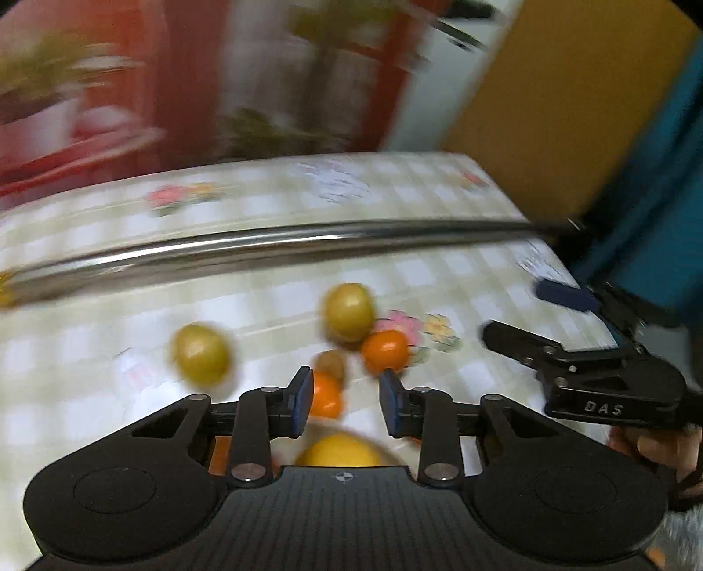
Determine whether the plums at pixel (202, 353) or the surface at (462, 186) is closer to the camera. plums at pixel (202, 353)
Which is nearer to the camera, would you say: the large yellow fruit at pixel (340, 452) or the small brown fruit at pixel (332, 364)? large yellow fruit
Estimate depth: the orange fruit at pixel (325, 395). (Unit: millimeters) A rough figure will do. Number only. 200
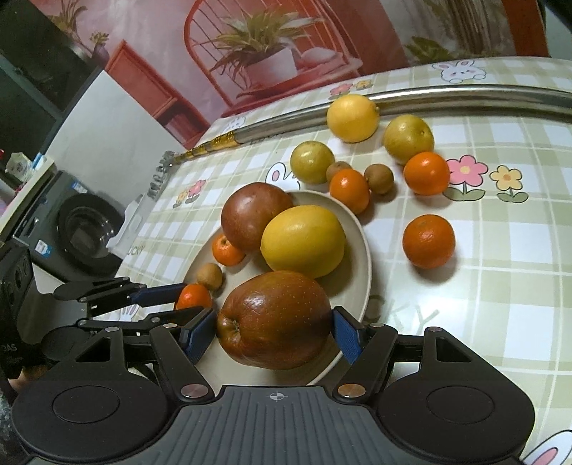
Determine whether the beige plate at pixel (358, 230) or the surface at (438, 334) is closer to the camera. surface at (438, 334)
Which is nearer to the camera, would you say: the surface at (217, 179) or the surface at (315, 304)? surface at (315, 304)
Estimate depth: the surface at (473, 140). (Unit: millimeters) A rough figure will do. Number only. 197
